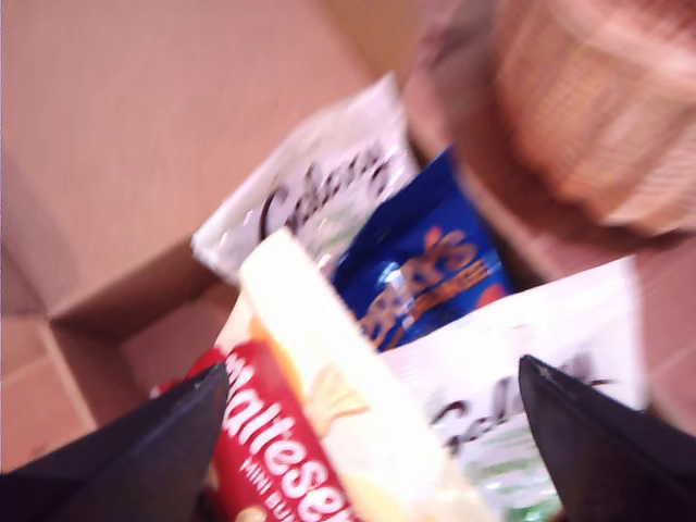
Operator: So how far is the blue pouch at column 424, row 266 from the surface at column 148, row 61?
1: 81 millimetres
2: 162 millimetres
Robot: 2
Operator: what is distance of the blue pouch at column 424, row 266 to the camera
1: 447 millimetres
2: 316 millimetres
3: 159 millimetres
4: 224 millimetres
Robot: 4
Operator: What's nearer the camera in this picture, the surface at column 148, row 61 or the surface at column 459, row 470?
1: the surface at column 148, row 61
2: the surface at column 459, row 470
Robot: 2
Operator: how far away is the surface at column 434, row 124 from the camera in this shot
1: 122 millimetres
2: 200 millimetres
3: 328 millimetres
Robot: 3
Operator: Work out how far the surface at column 296, row 278 is from the surface at column 278, row 241.
1: 15 millimetres
2: 30 millimetres
Robot: 1
Operator: is the surface at column 200, row 27 closer than 150 millimetres to the camera
1: No
2: Yes
Robot: 1
Operator: Camera-to-surface at column 331, row 335 range?
1: 277 millimetres
2: 166 millimetres
Robot: 2
Operator: Give me the depth of the surface at column 296, row 278.
1: 325 millimetres
2: 47 millimetres
3: 171 millimetres
4: 89 millimetres
Robot: 3
